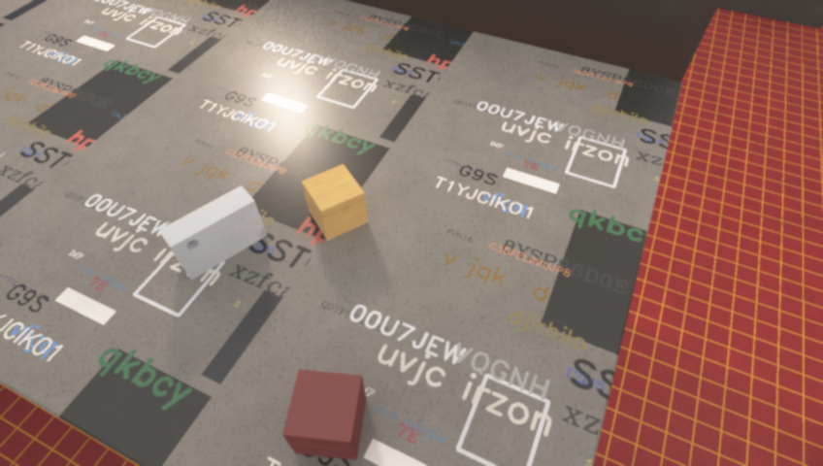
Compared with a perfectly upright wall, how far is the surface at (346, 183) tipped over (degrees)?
90
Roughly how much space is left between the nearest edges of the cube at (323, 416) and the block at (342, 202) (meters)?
0.162
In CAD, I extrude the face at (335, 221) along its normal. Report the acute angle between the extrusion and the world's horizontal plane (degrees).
0
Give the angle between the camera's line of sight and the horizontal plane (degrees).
52
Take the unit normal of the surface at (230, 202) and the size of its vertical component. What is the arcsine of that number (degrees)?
90
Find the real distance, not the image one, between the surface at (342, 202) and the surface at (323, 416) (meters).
0.211
